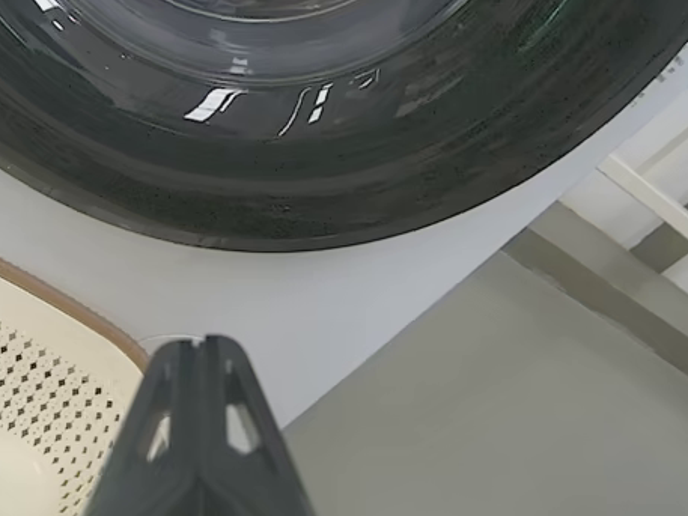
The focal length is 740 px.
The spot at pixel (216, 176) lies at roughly 0.404 meters from the camera.
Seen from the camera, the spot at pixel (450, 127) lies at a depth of 0.390 meters.
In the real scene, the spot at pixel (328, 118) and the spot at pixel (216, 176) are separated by 0.070 meters, point to point.
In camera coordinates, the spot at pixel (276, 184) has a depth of 0.409 meters.
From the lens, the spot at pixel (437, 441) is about 0.873 meters away.
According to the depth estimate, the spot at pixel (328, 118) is 0.398 meters from the camera.
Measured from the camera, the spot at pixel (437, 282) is 0.515 meters away.
